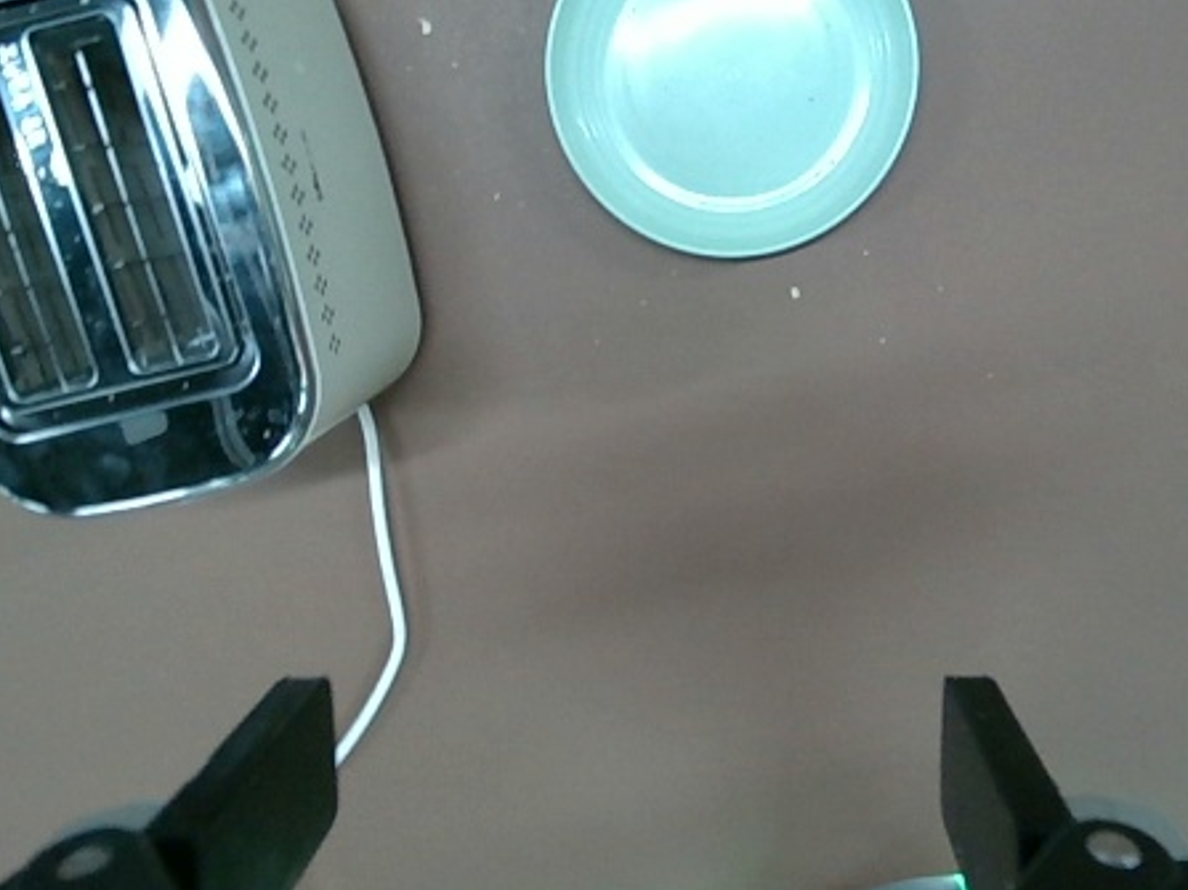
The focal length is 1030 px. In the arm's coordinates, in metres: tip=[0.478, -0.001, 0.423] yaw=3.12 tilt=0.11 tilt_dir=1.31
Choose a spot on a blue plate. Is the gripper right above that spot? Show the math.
Blue plate: at (732, 51)
Going straight down, the gripper lands at: (708, 273)
Error right in the picture ≈ 0.015 m
Error up in the picture ≈ 0.123 m
Picture right, in the arm's axes = (cos(yaw), sin(yaw)) = (cos(3.12), sin(3.12)) = (-1.000, 0.022)
Picture up, in the arm's axes = (-sin(yaw), cos(yaw)) = (-0.022, -1.000)
Move = error right × picture right + error up × picture up = 0.015 × (-1.000, 0.022) + 0.123 × (-0.022, -1.000) = (-0.018, -0.123) m
Target = tip + move = (0.478, -0.001) + (-0.018, -0.123) = (0.460, -0.124) m
Distance to move = √((-0.018)² + (-0.123)²) = 0.124 m
Lined up (within 0.02 m)? 0.124 ≥ 0.02, so no
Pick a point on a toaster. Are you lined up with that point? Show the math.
Toaster: at (118, 144)
Going straight down, the gripper lands at: (708, 273)
Error right in the picture ≈ -0.241 m
Error up in the picture ≈ 0.085 m
Picture right, in the arm's axes = (cos(yaw), sin(yaw)) = (cos(3.12), sin(3.12)) = (-1.000, 0.022)
Picture up, in the arm's axes = (-sin(yaw), cos(yaw)) = (-0.022, -1.000)
Move = error right × picture right + error up × picture up = -0.241 × (-1.000, 0.022) + 0.085 × (-0.022, -1.000) = (0.239, -0.090) m
Target = tip + move = (0.478, -0.001) + (0.239, -0.090) = (0.717, -0.091) m
Distance to move = √(0.239² + (-0.090)²) = 0.255 m
Lined up (within 0.02 m)? 0.255 ≥ 0.02, so no
